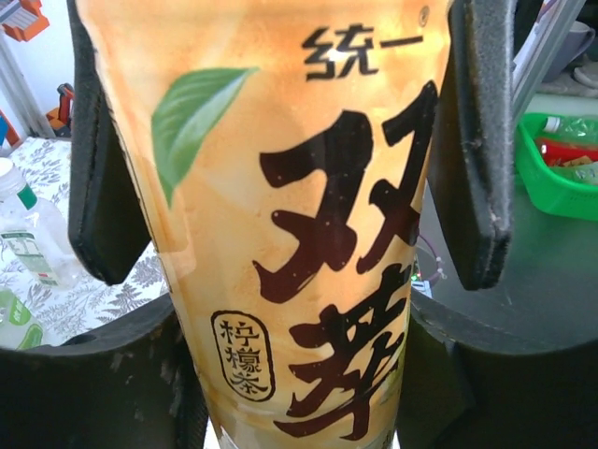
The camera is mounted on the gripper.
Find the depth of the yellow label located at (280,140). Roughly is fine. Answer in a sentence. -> Along the camera's viewing axis, the yellow label located at (280,140) is 47 mm out.
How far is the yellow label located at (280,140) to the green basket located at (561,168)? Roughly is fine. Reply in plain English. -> Straight-line distance, the yellow label located at (280,140) to the green basket located at (561,168): 875 mm.
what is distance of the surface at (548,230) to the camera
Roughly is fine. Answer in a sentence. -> The estimated depth of the surface at (548,230) from the camera is 679 mm.
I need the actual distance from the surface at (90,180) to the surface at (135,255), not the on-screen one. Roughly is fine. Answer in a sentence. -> The straight-line distance between the surface at (90,180) and the surface at (135,255) is 19 mm.
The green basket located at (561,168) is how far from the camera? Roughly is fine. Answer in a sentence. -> The camera sees the green basket located at (561,168) at a depth of 730 mm.
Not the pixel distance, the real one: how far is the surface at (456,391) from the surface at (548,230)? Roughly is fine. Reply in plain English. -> Straight-line distance, the surface at (456,391) to the surface at (548,230): 760 mm.
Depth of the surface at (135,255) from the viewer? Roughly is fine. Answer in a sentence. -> The surface at (135,255) appears at a camera distance of 76 mm.
